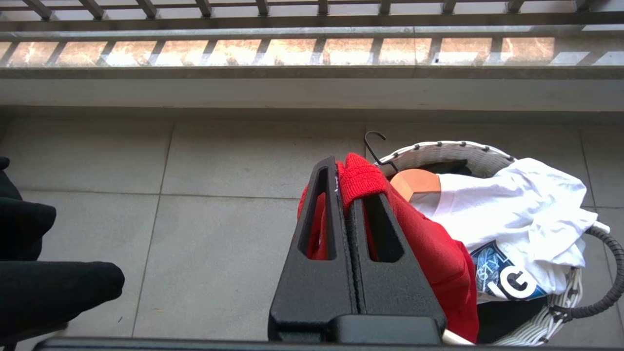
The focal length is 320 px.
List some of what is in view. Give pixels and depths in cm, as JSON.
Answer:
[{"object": "white shirt", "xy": [516, 214], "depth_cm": 48.6}]

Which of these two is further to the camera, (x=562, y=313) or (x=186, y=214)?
(x=186, y=214)

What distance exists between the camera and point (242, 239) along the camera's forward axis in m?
0.88

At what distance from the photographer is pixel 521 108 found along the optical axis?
0.82m

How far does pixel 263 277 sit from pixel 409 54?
65.0cm

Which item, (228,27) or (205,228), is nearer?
(228,27)

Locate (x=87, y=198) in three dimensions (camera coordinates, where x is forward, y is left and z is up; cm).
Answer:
(96.1, 68.6, -6.0)

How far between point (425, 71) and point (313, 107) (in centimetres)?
31.9

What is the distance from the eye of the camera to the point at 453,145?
0.55 meters

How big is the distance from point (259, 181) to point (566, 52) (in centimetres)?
78.2

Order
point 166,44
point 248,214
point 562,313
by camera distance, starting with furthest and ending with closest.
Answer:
1. point 248,214
2. point 166,44
3. point 562,313

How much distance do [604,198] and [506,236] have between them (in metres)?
0.57

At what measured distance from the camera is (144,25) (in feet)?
2.37

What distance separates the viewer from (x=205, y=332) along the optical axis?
825mm

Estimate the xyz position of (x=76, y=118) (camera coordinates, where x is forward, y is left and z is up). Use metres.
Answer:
(1.038, 0.775, 0.199)

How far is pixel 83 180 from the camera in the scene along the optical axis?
979 millimetres

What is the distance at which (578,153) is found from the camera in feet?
2.82

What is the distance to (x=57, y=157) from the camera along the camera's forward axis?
1008 mm
